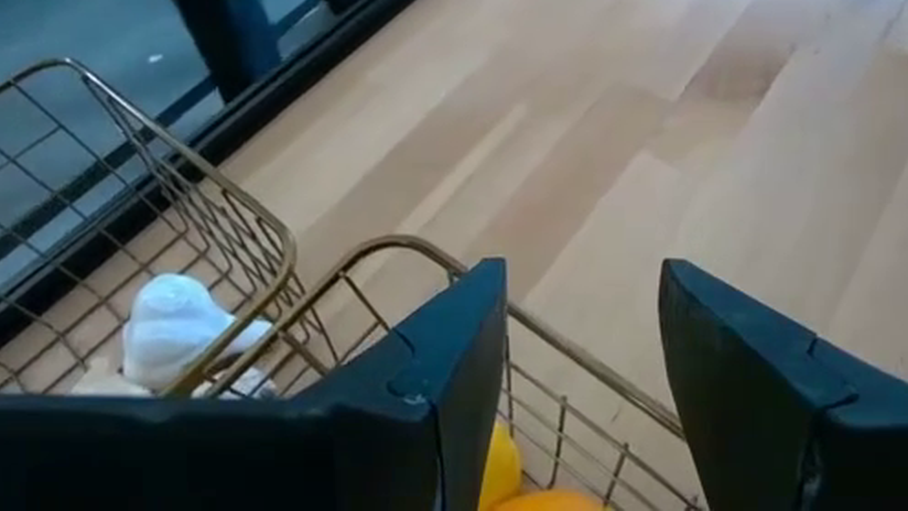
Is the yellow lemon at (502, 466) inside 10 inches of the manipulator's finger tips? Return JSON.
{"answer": true}
